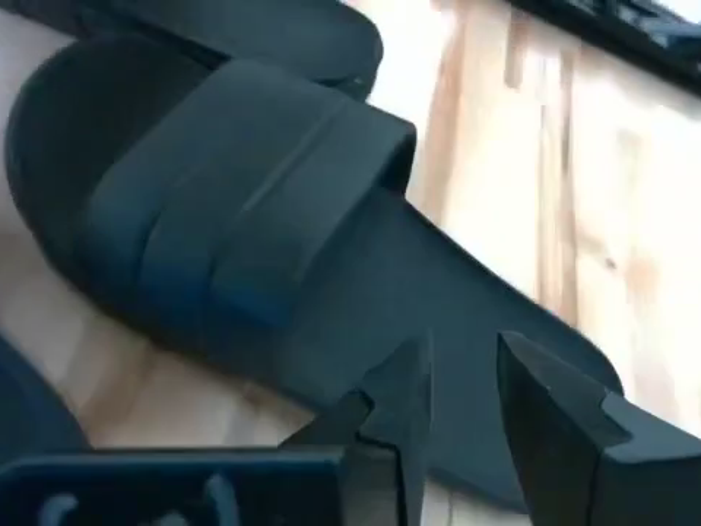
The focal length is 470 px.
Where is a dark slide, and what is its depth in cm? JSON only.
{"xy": [218, 212], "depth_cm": 13.5}
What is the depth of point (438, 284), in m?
0.199
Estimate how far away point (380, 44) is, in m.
0.242
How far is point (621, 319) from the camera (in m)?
0.247
